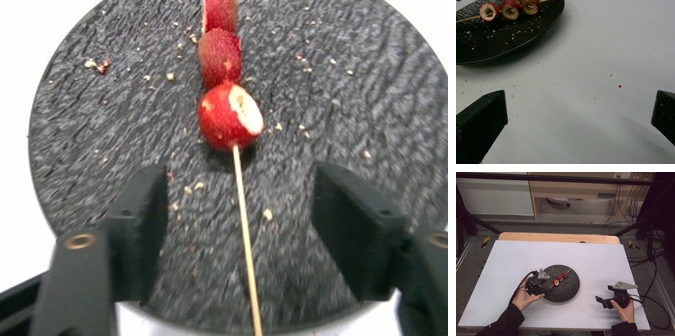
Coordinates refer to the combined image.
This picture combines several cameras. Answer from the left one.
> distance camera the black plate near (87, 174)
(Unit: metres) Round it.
0.14 m
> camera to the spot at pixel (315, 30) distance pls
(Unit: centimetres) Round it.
18 cm
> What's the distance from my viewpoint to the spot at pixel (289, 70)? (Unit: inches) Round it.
7 in
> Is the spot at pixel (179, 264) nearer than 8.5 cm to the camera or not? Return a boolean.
false
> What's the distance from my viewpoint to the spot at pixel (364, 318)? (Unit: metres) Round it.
0.14 m
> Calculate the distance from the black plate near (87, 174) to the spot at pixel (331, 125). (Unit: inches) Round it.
5 in
